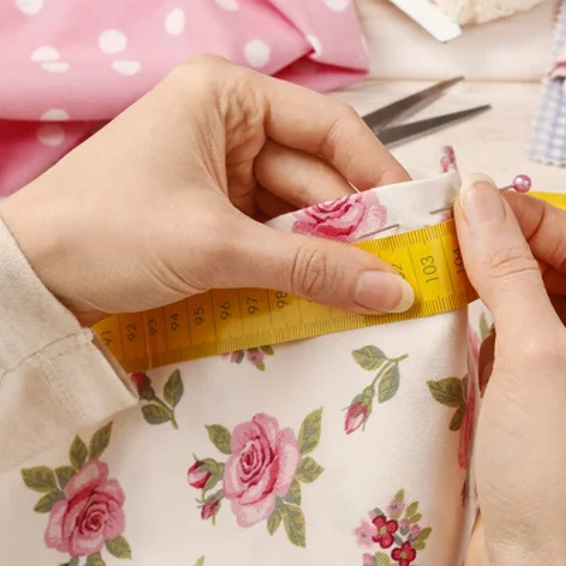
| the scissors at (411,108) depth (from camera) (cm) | 56.1 |
